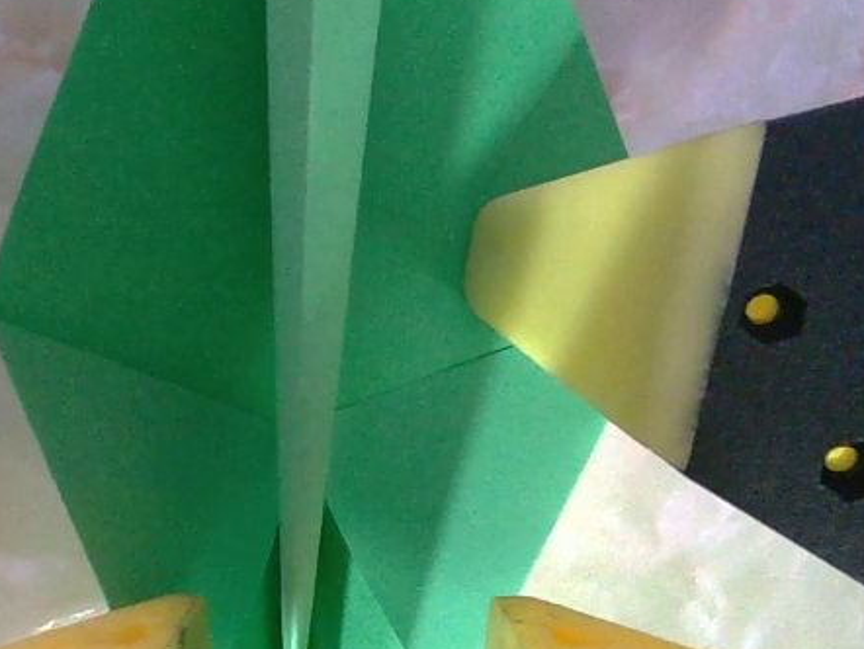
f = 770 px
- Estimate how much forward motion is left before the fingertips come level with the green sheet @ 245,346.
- Something like 16 millimeters.
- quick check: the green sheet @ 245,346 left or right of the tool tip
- Left for the green sheet @ 245,346.
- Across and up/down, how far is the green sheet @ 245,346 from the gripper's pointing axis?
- Move the gripper 13 millimeters left and 25 millimeters up.
